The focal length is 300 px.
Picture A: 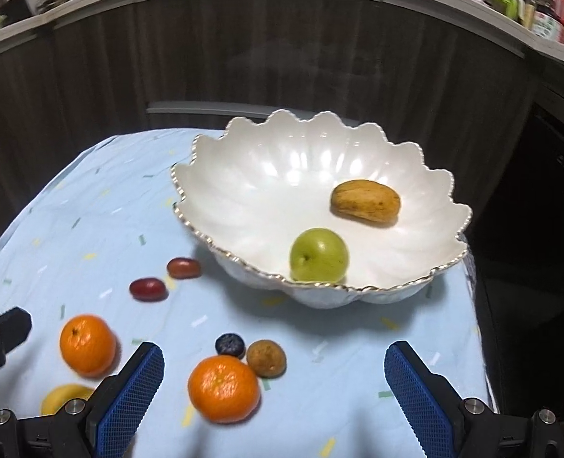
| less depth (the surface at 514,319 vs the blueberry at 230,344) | the blueberry at 230,344 |
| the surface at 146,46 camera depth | 61.5 centimetres |
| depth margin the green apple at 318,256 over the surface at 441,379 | 14.3 centimetres |
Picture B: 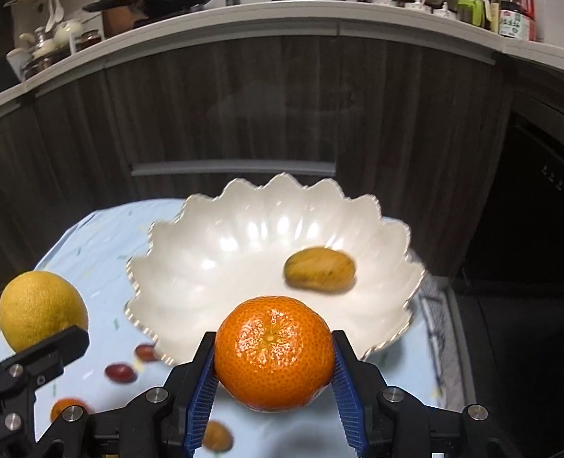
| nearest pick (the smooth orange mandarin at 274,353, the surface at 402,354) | the smooth orange mandarin at 274,353 |
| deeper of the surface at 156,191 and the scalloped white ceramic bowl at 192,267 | the surface at 156,191 |
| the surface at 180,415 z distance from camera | 6.7 centimetres |
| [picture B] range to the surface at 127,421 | 5.8 centimetres |
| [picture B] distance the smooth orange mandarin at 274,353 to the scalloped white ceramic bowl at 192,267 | 26.8 centimetres |
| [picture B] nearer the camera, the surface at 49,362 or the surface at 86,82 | the surface at 49,362 |
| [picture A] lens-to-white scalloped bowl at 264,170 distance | 36.0 centimetres |
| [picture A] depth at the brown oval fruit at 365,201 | 29.4 centimetres |
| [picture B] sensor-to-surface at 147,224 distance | 43.5 centimetres |
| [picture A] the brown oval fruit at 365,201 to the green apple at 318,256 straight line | 10.7 centimetres |
